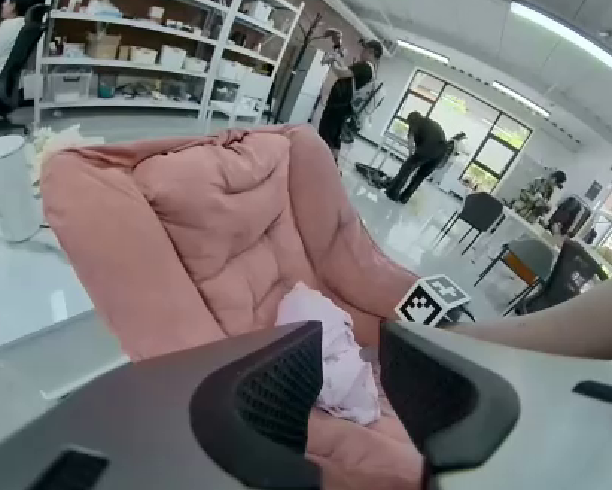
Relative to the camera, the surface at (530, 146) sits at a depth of 3.31 m.
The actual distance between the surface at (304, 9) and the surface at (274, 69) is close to 1.47 m.
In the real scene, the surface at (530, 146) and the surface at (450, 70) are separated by 2.79 m, point to point.
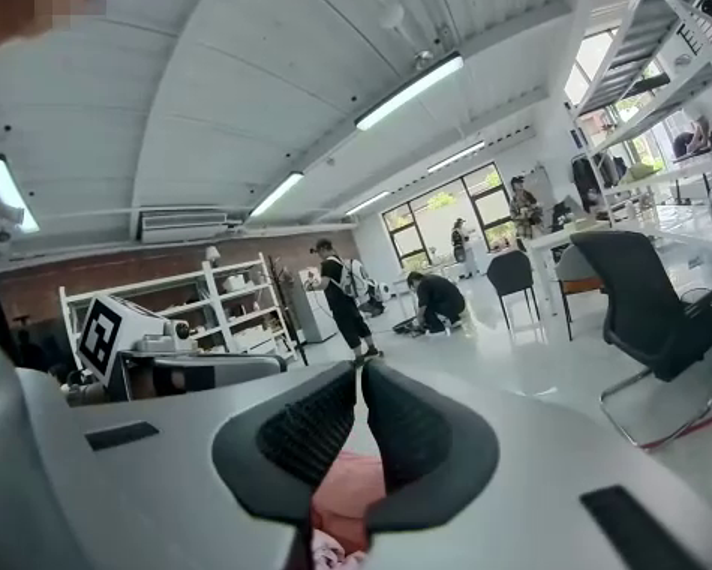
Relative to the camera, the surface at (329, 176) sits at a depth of 3.95 m.
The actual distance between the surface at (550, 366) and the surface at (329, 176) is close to 4.27 m.
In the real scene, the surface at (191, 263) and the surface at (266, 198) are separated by 1.99 m, point to point.
